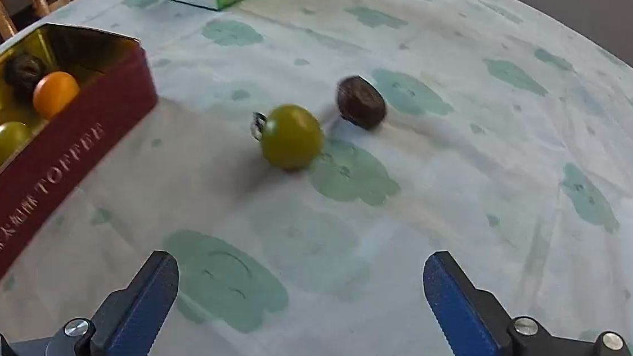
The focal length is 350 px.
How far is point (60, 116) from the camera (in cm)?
16.3
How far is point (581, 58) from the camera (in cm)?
33.0
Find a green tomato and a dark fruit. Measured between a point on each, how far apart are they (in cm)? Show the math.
Green tomato: at (291, 138), depth: about 18.6 cm
Dark fruit: at (360, 105), depth: about 21.4 cm
Offset in the image plane: about 4.8 cm
Depth offset = 21.4 - 18.6 = 2.8 cm
Straight-line distance = sqrt(offset in the image plane^2 + depth offset^2) = sqrt(4.8^2 + 2.8^2) = 5.6 cm
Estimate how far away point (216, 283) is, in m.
0.156
